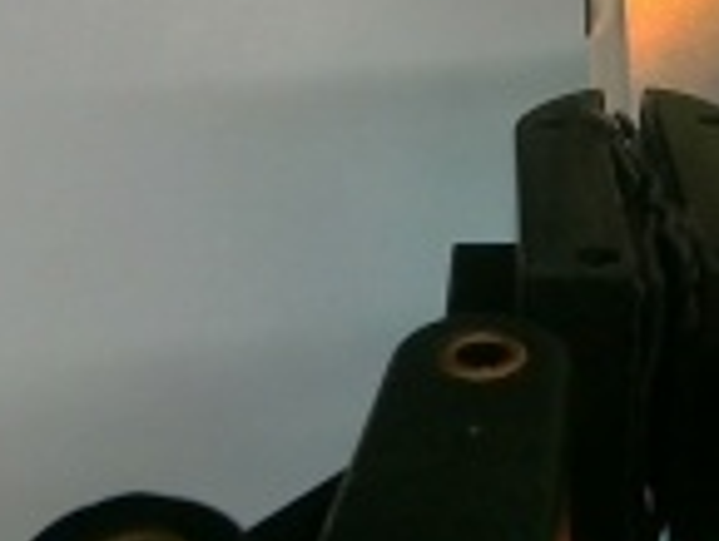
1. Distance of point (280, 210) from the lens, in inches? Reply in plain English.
Point (280, 210) appears at a camera distance of 9.7in.
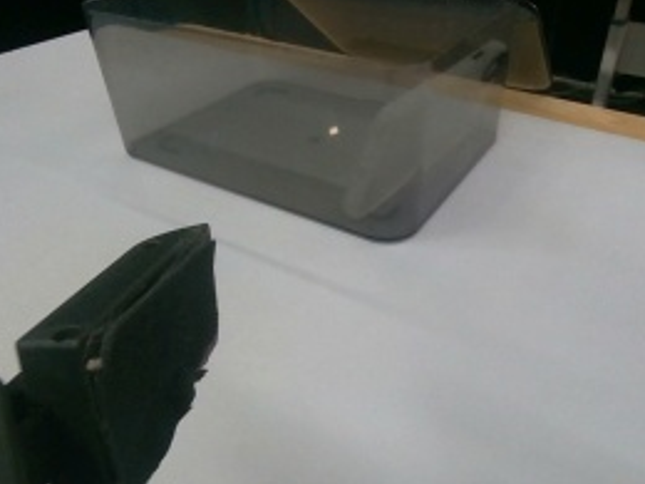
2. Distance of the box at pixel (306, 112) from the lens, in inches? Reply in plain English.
The box at pixel (306, 112) appears at a camera distance of 10.7in.
